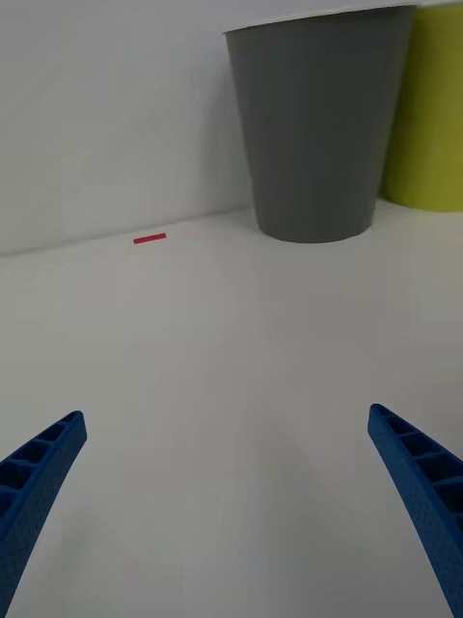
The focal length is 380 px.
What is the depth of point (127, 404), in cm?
27.3
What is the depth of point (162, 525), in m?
0.197
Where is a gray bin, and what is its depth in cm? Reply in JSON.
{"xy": [317, 122], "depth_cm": 38.4}
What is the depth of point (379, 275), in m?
0.385
